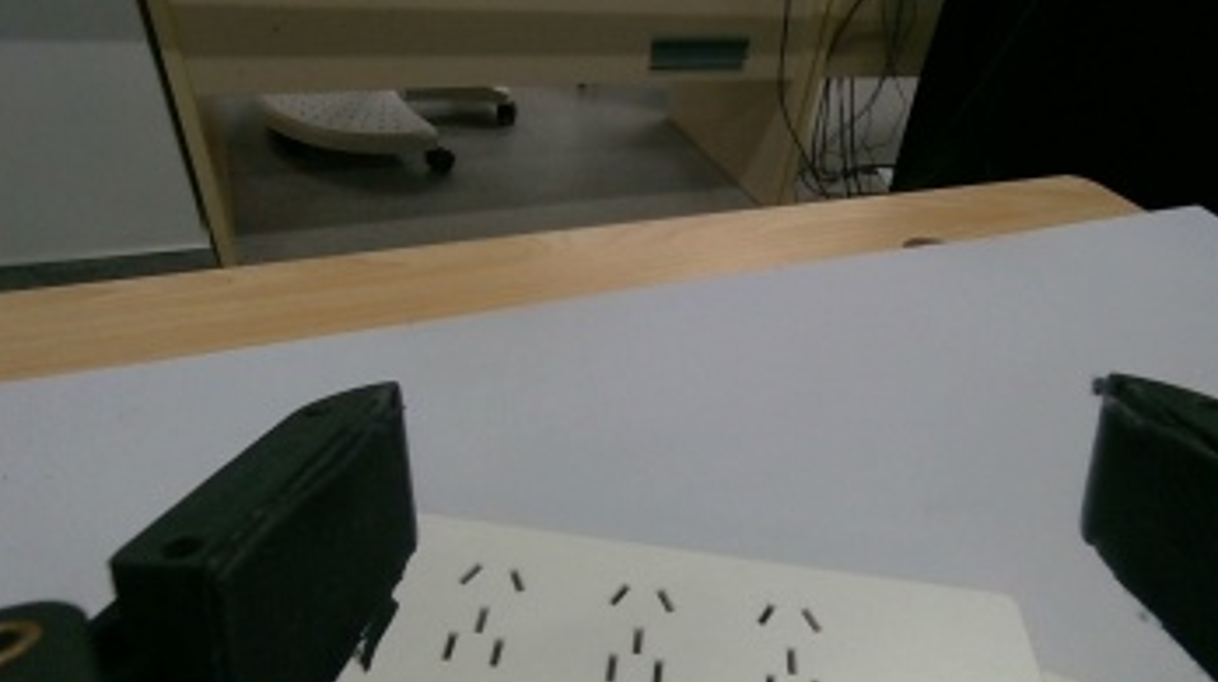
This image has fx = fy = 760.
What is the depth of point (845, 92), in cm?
169.2
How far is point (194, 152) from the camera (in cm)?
121.5
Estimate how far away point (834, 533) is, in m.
0.286
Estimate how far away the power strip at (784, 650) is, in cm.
21.9
